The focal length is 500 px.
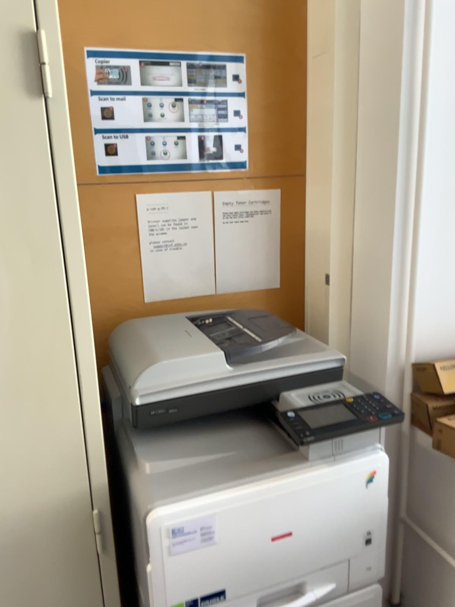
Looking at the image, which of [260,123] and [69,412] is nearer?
[69,412]

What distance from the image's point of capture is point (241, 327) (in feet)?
3.85

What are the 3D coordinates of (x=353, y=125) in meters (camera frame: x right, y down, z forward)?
(0.31, -0.42, 1.23)

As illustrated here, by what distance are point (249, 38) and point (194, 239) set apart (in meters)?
0.56

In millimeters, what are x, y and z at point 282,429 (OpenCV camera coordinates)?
(118, 281, 1070)

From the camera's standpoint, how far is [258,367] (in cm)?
105

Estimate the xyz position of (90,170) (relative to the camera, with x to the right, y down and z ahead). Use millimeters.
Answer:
(-347, -320, 1279)

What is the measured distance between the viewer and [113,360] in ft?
3.66

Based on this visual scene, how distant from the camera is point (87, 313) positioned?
0.85 meters

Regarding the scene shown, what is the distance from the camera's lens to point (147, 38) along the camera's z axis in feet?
4.11

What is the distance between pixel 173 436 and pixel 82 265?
0.42 meters

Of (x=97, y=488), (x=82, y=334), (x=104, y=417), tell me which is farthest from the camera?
(x=104, y=417)

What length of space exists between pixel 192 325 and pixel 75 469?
16.8 inches

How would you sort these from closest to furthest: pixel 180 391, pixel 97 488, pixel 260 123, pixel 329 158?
1. pixel 97 488
2. pixel 180 391
3. pixel 329 158
4. pixel 260 123

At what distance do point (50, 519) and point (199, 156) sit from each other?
0.94 metres

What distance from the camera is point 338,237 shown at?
129 centimetres

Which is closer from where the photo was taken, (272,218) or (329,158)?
(329,158)

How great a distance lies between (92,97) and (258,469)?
37.5 inches

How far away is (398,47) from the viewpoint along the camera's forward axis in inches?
42.6

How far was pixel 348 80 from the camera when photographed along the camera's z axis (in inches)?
48.0

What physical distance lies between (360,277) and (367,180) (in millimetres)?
243

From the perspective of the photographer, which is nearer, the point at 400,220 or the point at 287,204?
the point at 400,220

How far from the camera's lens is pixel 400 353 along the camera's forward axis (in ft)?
4.05
